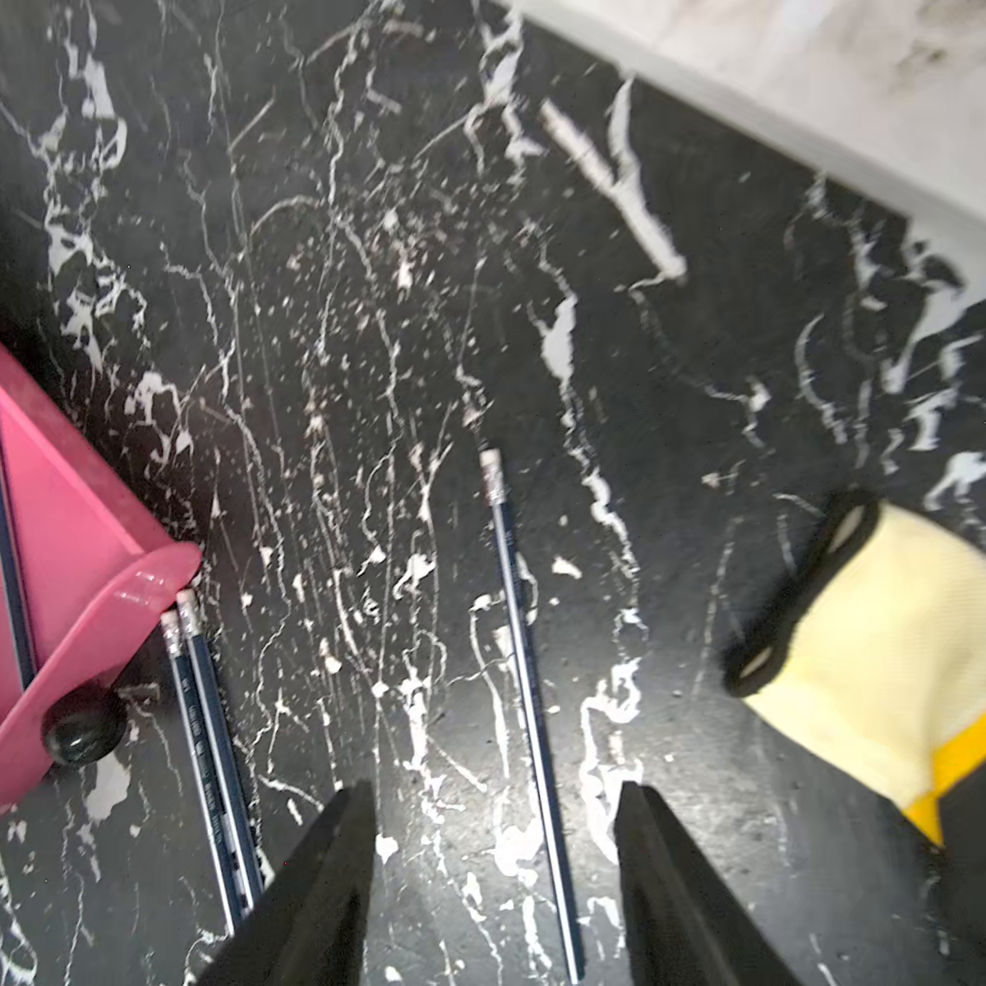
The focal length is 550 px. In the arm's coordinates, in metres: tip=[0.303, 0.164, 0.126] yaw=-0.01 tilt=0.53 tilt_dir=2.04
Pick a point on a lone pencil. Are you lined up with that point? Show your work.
Lone pencil: pixel (526, 684)
Where the gripper would land: (582, 644)
Gap right in the image ~ -0.020 m
Gap up in the image ~ -0.014 m
Image right, in the arm's axes = (cos(yaw), sin(yaw)) = (cos(-0.01), sin(-0.01)) = (1.000, -0.010)
Image up, in the arm's axes = (-sin(yaw), cos(yaw)) = (0.010, 1.000)
Move = gap right * image right + gap up * image up = -0.020 * (1.000, -0.010) + (-0.014) * (0.010, 1.000) = (-0.020, -0.014) m
New position = tip + move = (0.303, 0.164) + (-0.020, -0.014) = (0.283, 0.150) m
Length of the move = sqrt((-0.020)**2 + (-0.014)**2) = 0.024 m
Lined up (within 0.02 m)? 0.024 >= 0.02, so no
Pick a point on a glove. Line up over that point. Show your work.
Glove: pixel (926, 650)
Where the gripper would land: (582, 644)
Gap right in the image ~ 0.107 m
Gap up in the image ~ 0.008 m
Image right, in the arm's axes = (cos(yaw), sin(yaw)) = (cos(-0.01), sin(-0.01)) = (1.000, -0.010)
Image up, in the arm's axes = (-sin(yaw), cos(yaw)) = (0.010, 1.000)
Move = gap right * image right + gap up * image up = 0.107 * (1.000, -0.010) + 0.008 * (0.010, 1.000) = (0.107, 0.007) m
New position = tip + move = (0.303, 0.164) + (0.107, 0.007) = (0.410, 0.171) m
Length of the move = sqrt(0.107**2 + 0.007**2) = 0.107 m
Lined up to begin with (within 0.02 m)? 0.107 >= 0.02, so no
